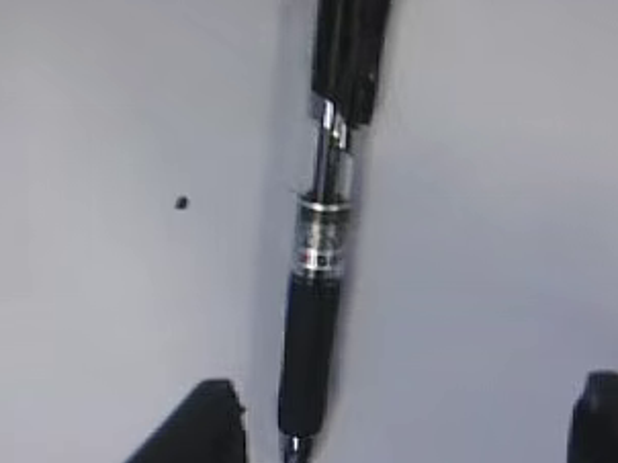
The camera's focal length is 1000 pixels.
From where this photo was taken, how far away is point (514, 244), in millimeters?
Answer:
Approximately 224 millimeters.
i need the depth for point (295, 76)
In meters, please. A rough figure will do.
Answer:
Maybe 0.22 meters.
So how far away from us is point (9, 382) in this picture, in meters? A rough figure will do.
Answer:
Around 0.25 meters.
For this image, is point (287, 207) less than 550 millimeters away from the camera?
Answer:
yes
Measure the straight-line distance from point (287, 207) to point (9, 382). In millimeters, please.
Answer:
They're about 80 millimeters apart.
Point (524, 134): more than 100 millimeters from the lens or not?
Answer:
yes
